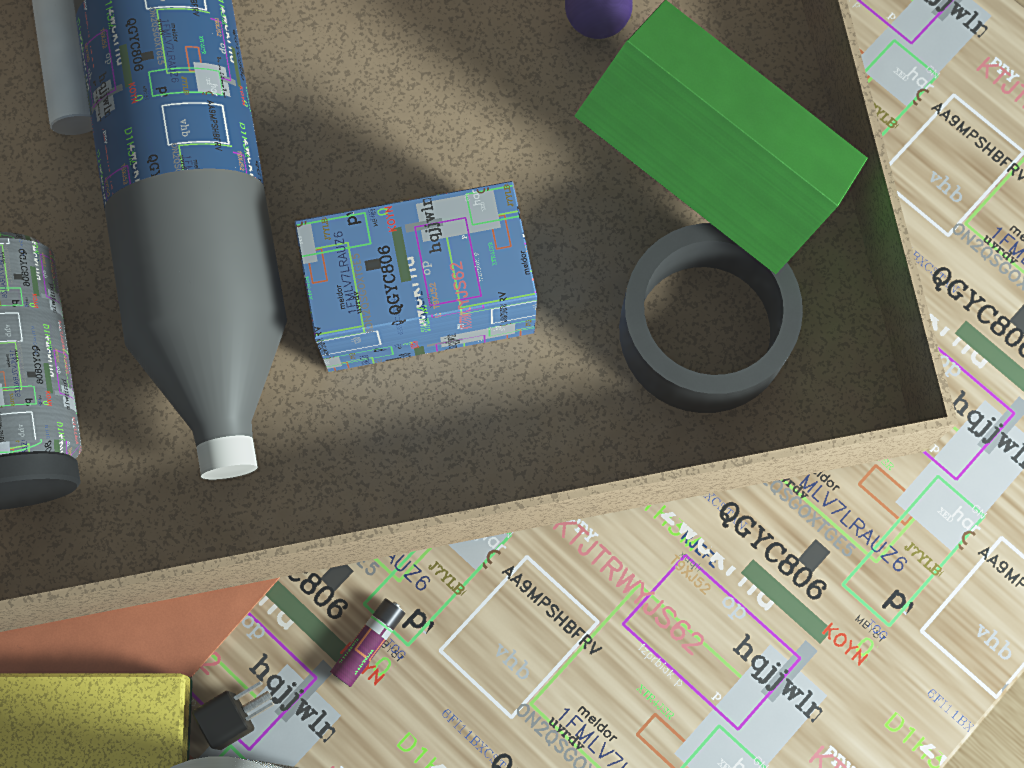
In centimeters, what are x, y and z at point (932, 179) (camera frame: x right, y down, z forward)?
(24.7, -12.0, 101.2)

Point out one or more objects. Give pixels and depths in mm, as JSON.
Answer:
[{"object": "box", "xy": [417, 276], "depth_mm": 912}, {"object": "charger", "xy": [229, 717], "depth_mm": 906}]

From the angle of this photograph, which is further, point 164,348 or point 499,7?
point 499,7

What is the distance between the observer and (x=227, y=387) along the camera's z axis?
906mm

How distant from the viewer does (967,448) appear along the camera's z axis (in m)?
0.974

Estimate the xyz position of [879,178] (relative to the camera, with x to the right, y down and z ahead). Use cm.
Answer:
(20.1, -11.2, 94.0)

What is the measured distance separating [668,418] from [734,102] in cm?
18.3

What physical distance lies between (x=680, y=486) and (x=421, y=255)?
7.28 inches

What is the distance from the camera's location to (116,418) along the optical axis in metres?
0.970

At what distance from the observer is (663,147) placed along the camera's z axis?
917 mm

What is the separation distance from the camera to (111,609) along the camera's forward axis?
94.4 centimetres

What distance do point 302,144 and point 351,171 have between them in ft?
0.110

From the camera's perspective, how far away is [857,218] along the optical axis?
100.0cm

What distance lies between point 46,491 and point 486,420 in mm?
243

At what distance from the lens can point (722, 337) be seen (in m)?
0.983

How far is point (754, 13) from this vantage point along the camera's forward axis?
1.030 meters

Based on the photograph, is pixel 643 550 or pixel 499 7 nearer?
pixel 643 550

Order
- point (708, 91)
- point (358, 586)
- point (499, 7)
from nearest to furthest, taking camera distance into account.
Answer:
point (708, 91)
point (358, 586)
point (499, 7)
